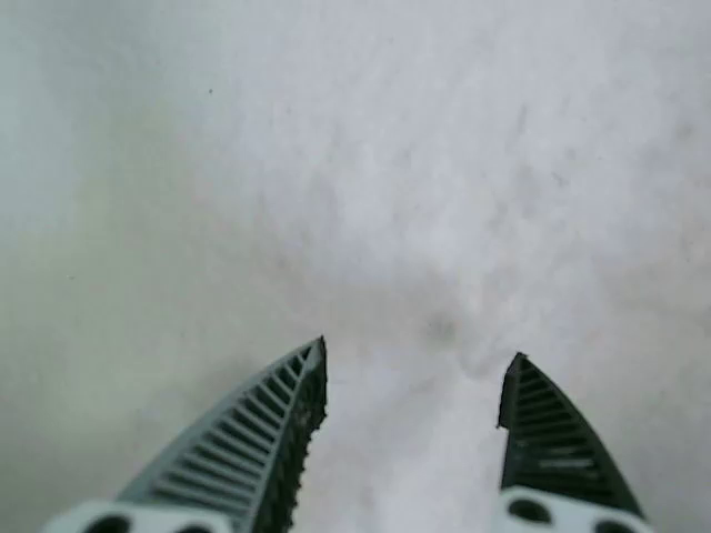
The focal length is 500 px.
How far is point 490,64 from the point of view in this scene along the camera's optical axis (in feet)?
0.454

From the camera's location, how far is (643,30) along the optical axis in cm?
13.4

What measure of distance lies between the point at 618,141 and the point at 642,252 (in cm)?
3.0

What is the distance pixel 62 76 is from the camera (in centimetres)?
15.1

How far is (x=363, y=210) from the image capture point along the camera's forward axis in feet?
0.470

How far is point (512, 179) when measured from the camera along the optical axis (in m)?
0.139

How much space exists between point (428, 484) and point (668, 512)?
2.54 inches

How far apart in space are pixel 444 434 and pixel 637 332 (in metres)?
0.058

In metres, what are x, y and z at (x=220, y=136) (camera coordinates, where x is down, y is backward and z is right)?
(-0.036, -0.148, -0.036)

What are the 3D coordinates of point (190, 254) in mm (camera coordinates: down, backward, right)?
(-2, -149, -45)

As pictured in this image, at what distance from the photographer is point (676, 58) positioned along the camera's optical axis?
0.133m

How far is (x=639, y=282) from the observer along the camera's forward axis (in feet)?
0.444

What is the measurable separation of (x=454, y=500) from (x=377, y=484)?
22mm

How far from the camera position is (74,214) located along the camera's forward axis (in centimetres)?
15.2

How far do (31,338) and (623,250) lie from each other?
17.3 cm

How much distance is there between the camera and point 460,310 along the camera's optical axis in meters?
0.141

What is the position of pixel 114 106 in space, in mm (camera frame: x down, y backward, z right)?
(-46, -150, -68)
